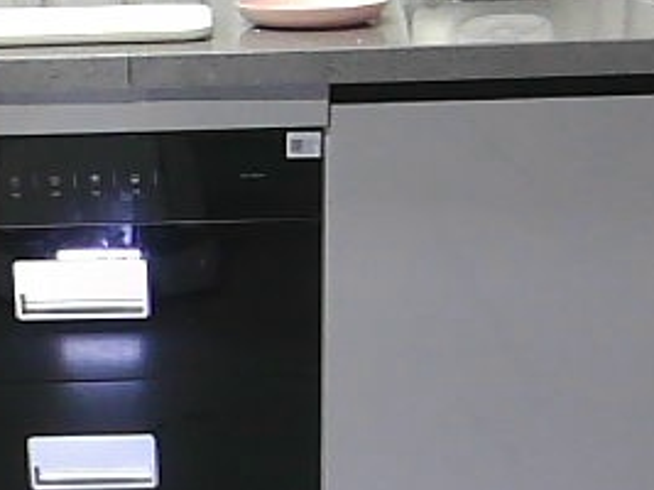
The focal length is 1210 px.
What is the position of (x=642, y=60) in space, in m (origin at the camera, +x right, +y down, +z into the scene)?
(0.346, -0.202, 1.422)

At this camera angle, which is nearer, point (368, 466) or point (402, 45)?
point (402, 45)

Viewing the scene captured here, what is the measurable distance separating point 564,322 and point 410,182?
0.864ft

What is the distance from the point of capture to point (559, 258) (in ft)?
4.90

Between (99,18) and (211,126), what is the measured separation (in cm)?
30.4

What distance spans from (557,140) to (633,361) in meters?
0.30

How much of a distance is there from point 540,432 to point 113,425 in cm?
54.0

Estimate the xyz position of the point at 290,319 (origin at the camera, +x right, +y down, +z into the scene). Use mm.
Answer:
(-45, 92, 1496)

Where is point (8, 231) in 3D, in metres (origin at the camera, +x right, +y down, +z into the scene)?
(-0.380, -0.017, 1.432)

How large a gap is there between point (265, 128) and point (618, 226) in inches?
16.96

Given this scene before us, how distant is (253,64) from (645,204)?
1.593 feet

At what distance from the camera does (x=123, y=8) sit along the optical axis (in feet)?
5.54

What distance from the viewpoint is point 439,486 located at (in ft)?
5.19

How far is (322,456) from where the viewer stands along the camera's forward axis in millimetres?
1560

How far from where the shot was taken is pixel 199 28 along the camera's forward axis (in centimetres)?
148.6

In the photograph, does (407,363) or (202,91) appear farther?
(407,363)

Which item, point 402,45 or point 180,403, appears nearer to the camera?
point 402,45

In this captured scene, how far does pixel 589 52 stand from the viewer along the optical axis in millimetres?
1415

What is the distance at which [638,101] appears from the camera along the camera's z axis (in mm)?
1439

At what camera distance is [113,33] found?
1.48 m

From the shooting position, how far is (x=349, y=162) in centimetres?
143.6
